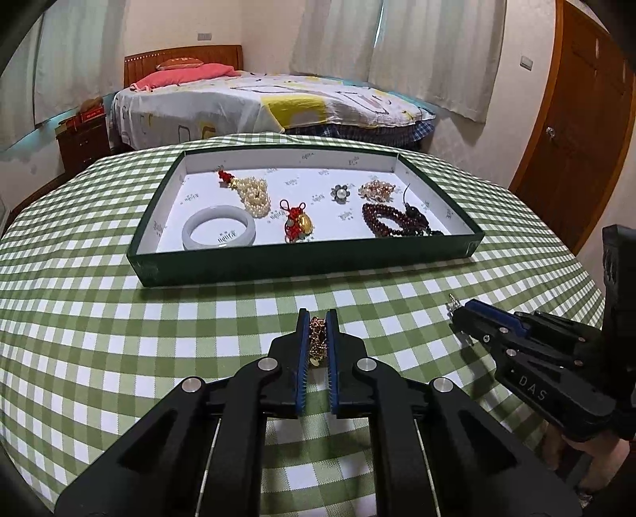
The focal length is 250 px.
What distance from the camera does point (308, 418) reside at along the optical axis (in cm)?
11.3

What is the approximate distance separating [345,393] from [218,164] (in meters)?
0.32

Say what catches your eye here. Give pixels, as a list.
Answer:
- limp gold chain (317,340)

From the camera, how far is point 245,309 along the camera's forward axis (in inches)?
6.31

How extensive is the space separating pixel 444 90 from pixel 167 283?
5.843 ft

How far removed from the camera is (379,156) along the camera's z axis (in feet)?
1.15

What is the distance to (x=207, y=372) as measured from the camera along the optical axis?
123 mm

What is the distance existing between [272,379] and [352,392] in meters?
0.03

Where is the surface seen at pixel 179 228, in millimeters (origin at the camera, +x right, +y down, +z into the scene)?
(-134, -27, 207)

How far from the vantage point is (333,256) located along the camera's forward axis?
180 millimetres

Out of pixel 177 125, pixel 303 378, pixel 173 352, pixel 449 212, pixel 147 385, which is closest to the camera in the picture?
pixel 303 378

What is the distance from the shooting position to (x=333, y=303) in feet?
0.57

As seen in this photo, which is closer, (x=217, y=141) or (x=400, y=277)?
(x=400, y=277)

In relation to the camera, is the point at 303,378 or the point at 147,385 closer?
the point at 303,378

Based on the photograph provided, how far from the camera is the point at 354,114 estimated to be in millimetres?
726

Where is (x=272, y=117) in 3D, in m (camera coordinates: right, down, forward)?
(-0.104, -0.312, 0.479)

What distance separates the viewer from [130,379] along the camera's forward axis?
10.4 centimetres

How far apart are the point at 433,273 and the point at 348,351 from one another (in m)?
0.16
